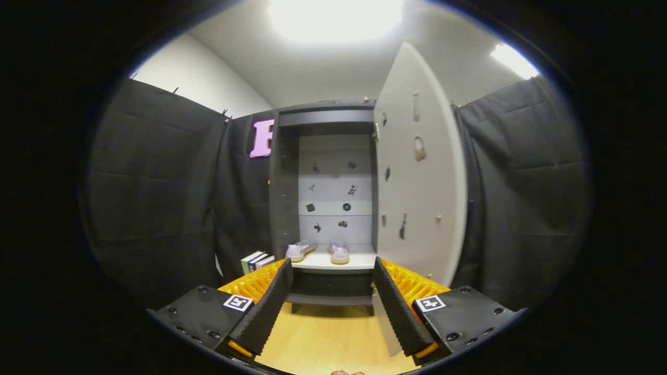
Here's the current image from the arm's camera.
What is the true 3D distance from the cabinet at [284, 198] to the light shelf at [326, 262] in cm? 29.4
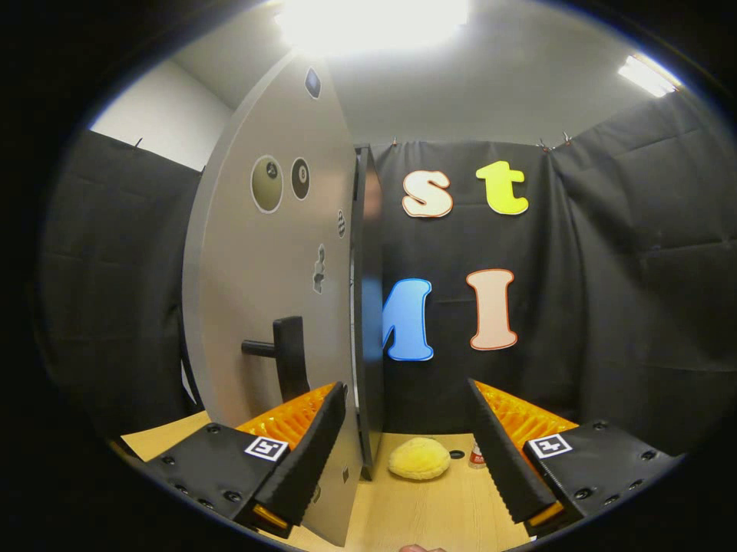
What is the true 3D distance from the spot at [543, 251] to the spot at [551, 271] in cm? 7.7
